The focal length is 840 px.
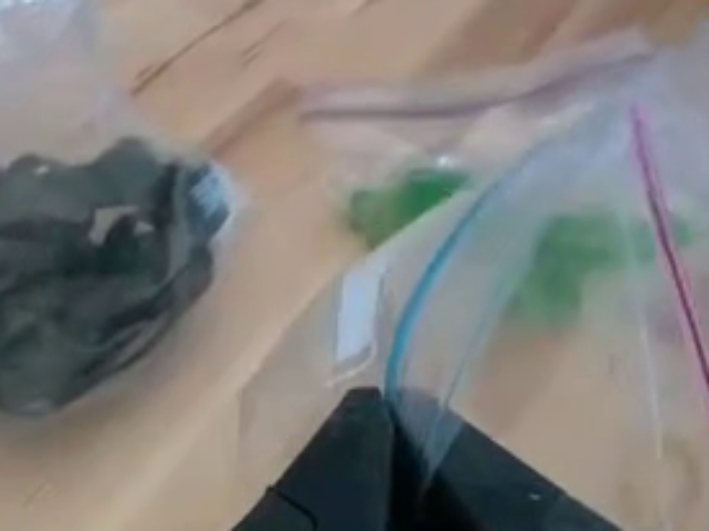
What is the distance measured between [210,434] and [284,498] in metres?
0.211

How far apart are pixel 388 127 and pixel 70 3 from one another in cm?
14.5

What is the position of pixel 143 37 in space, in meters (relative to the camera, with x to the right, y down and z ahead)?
(-0.101, -0.108, 0.394)

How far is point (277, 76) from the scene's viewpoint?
15.45 inches

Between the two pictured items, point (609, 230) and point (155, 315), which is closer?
point (155, 315)

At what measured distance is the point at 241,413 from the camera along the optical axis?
283mm

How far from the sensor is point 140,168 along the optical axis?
0.278 meters

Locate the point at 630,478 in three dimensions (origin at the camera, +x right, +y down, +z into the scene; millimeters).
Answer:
(95, 74, 295)

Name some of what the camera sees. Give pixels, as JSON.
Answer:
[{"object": "clear bag", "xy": [671, 310]}]

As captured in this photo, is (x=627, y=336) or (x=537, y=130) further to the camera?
(x=537, y=130)

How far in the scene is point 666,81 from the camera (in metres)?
0.427

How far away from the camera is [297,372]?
0.970 ft

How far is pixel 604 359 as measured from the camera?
1.062ft

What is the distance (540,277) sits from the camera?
336 mm

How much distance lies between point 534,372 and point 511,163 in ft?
0.339

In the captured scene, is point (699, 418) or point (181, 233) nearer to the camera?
point (181, 233)

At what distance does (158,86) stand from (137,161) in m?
0.106

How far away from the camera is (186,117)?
1.200 ft
